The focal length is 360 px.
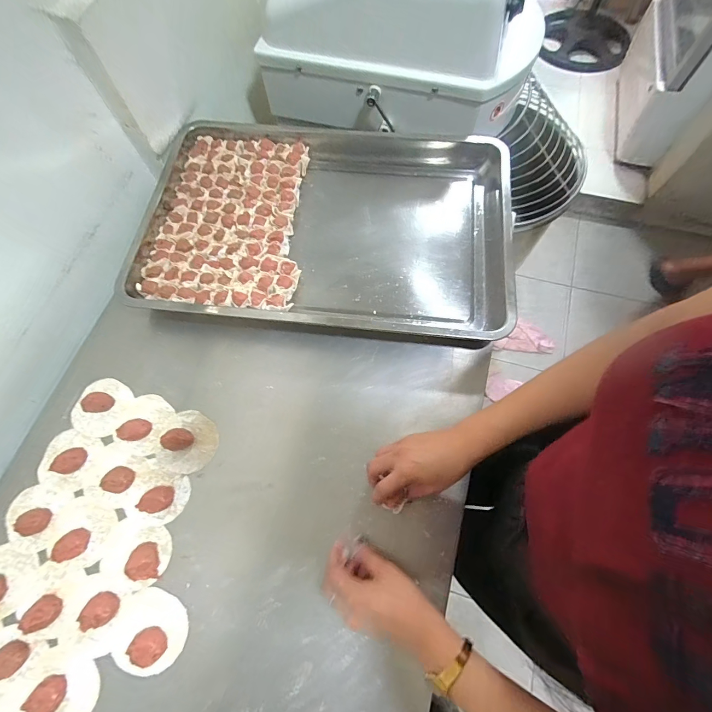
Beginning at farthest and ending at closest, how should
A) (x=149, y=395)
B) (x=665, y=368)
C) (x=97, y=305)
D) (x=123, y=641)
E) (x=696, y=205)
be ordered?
(x=696, y=205) → (x=97, y=305) → (x=149, y=395) → (x=123, y=641) → (x=665, y=368)

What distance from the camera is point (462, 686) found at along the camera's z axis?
31.4 cm

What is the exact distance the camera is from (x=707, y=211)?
135.5cm

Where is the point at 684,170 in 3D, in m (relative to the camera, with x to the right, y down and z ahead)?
(1.136, -0.641, 1.254)

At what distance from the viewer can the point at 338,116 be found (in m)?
0.764

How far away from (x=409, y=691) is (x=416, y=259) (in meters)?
0.560

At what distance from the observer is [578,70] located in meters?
1.691

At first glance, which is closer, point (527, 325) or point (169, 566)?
point (169, 566)

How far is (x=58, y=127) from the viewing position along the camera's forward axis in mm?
511

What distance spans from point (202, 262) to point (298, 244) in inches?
6.26

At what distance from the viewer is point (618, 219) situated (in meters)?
1.469

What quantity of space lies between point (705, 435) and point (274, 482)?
43.1 centimetres

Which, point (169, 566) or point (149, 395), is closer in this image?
point (169, 566)

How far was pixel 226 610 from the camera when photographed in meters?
0.430

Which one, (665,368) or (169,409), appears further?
(169,409)

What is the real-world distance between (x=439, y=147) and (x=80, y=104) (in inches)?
21.94

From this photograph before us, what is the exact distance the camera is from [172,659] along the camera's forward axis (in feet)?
1.341

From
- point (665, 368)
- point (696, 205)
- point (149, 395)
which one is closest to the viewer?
point (665, 368)

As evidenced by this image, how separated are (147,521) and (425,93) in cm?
81.3

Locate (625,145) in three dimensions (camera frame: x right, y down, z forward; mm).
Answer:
(1033, -809, 1394)

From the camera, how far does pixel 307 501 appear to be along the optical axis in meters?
0.468

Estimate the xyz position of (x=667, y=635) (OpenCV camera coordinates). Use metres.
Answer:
(0.121, 0.109, 0.141)

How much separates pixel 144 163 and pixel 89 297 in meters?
0.253
